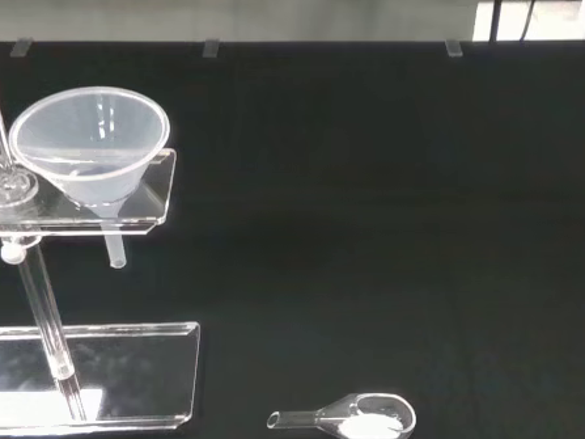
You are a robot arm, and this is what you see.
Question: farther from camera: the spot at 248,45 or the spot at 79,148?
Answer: The spot at 248,45 is the more distant one.

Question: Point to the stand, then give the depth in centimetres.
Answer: 43,371, 63 cm

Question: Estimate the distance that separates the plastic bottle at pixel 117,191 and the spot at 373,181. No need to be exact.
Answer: I can't see the plastic bottle here.

